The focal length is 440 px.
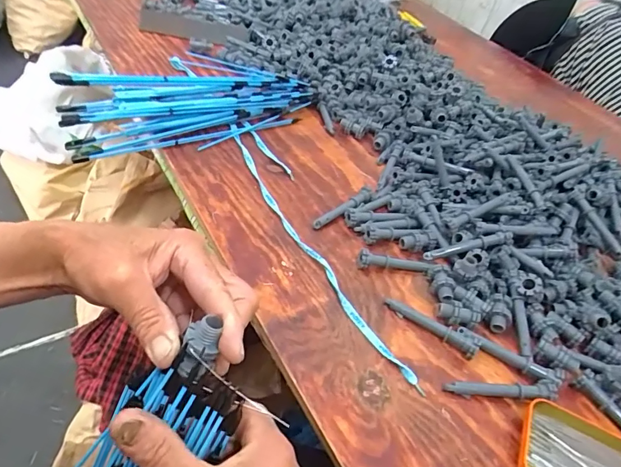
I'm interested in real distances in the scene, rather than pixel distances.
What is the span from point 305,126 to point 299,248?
26.5cm

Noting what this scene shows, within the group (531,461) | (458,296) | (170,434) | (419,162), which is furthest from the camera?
(419,162)

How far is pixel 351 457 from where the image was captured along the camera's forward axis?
0.328 m

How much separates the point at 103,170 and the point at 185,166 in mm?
757

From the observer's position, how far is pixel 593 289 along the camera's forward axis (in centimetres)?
47.9

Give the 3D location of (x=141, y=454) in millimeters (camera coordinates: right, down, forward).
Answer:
(-89, 117, 232)

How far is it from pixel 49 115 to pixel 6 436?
31.95 inches

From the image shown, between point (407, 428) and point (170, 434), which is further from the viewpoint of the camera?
point (407, 428)

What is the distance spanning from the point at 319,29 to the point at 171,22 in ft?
0.909

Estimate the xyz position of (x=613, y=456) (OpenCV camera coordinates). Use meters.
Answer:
(0.252, 0.185, 0.365)

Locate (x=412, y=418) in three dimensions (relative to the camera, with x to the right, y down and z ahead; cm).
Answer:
(8.4, 15.2, 36.2)

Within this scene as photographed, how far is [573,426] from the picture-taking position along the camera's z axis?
14.76 inches

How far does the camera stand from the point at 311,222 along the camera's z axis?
504 millimetres

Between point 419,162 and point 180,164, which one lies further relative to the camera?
point 419,162

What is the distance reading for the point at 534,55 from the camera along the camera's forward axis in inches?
47.25

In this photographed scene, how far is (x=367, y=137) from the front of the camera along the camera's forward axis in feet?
2.206

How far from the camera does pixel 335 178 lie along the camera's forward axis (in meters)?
0.586

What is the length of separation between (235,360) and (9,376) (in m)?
1.112

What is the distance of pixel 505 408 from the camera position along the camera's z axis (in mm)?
388

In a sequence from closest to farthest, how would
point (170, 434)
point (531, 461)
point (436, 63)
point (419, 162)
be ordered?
point (170, 434) < point (531, 461) < point (419, 162) < point (436, 63)

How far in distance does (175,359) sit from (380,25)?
29.14 inches

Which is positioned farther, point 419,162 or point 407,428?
point 419,162

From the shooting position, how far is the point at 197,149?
576 millimetres
